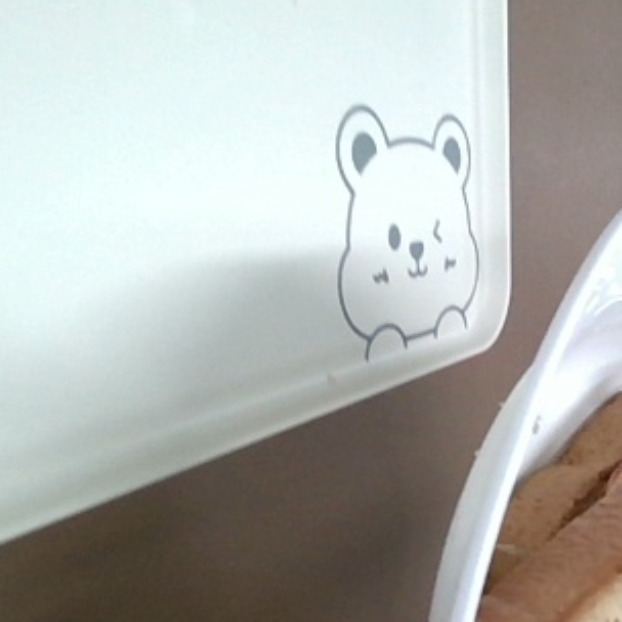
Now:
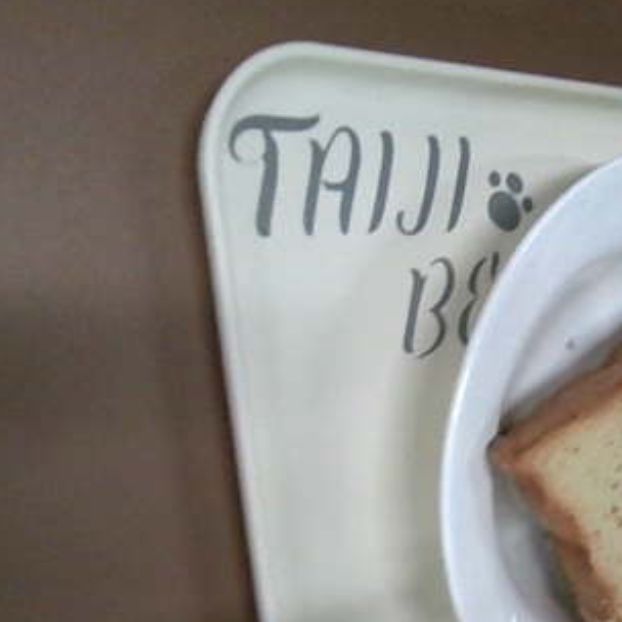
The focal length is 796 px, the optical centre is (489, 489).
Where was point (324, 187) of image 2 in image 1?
out of view
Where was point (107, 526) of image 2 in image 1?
out of view
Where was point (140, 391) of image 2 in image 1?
out of view
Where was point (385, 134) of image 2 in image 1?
out of view
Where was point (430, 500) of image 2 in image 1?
out of view
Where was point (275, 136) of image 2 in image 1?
out of view
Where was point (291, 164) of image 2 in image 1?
out of view
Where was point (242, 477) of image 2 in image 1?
out of view
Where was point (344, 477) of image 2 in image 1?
out of view
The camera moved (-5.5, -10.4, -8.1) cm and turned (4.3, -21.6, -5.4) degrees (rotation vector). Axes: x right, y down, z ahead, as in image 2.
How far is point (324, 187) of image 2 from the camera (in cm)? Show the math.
Same point in image 1: out of view, so can't triangulate
Depth: about 22.9 cm
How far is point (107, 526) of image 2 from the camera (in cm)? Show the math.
Same point in image 1: out of view, so can't triangulate
Depth: about 20.5 cm
